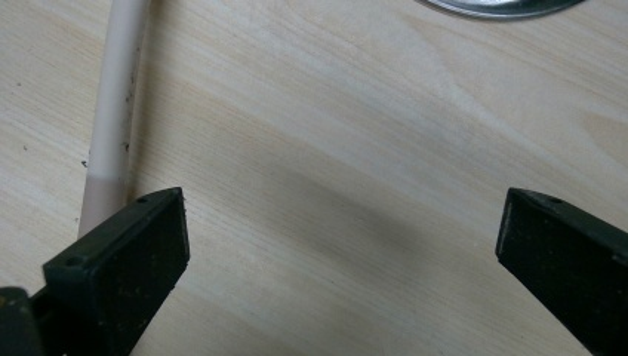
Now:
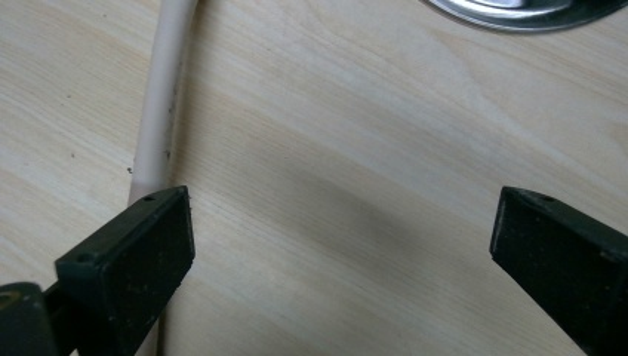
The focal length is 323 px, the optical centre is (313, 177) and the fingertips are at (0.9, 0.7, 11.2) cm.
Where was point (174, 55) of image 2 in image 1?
[130, 40]
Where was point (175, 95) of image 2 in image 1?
[133, 83]
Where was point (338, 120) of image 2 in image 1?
[307, 110]
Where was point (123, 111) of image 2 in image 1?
[79, 101]
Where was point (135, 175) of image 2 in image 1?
[91, 169]
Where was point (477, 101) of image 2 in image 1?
[450, 90]
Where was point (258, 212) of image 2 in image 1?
[225, 206]
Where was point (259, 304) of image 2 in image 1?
[228, 301]
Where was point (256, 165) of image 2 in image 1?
[223, 157]
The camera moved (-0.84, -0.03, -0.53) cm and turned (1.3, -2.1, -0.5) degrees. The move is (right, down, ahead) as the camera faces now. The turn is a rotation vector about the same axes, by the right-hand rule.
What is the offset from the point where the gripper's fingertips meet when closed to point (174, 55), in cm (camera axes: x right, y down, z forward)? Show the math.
Match in image 1: (130, 40)
Lens distortion: small
Corrected for the turn = (130, 40) rotated by (-1.3, 2.1, 0.5) degrees = (148, 50)
Disparity in x = 148 − 174 = -26 px
Pixels from centre = 148 − 313 = -165 px
Depth = (focal length × move right − pixels from centre × move ahead) ÷ disparity = (323 × (-0.84) − (-165) × (-0.53)) ÷ (-26) = (-271.32 − 87.45) ÷ (-26) = -358.77 ÷ (-26) = 13.8 cm
Right of the camera = (x − centre x) × depth ÷ focal length = (174 − 313) × 13.8 ÷ 323 = -5.9 cm
Down from the camera = (y − centre y) × depth ÷ focal length = (55 − 177) × 13.8 ÷ 323 = -5.2 cm
Offset = (right, down, depth) − fingertips = (-5.9, -5.2, 13.8) − (0.9, 0.7, 11.2) = (-6.8, -5.9, 2.6) cm
Between the fingers? no
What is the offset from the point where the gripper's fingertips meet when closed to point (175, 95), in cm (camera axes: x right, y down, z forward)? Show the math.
Match in image 1: (133, 83)
Lens distortion: small
Corrected for the turn = (133, 83) rotated by (-1.3, 2.1, 0.5) degrees = (150, 91)
Disparity in x = 150 − 175 = -25 px
Pixels from centre = 150 − 313 = -163 px
Depth = (focal length × move right − pixels from centre × move ahead) ÷ disparity = (323 × (-0.84) − (-163) × (-0.53)) ÷ (-25) = (-271.32 − 86.39) ÷ (-25) = -357.71 ÷ (-25) = 14.3 cm
Right of the camera = (x − centre x) × depth ÷ focal length = (175 − 313) × 14.3 ÷ 323 = -6.1 cm
Down from the camera = (y − centre y) × depth ÷ focal length = (95 − 177) × 14.3 ÷ 323 = -3.6 cm
Offset = (right, down, depth) − fingertips = (-6.1, -3.6, 14.3) − (0.9, 0.7, 11.2) = (-7.0, -4.3, 3.1) cm
Between the fingers? no
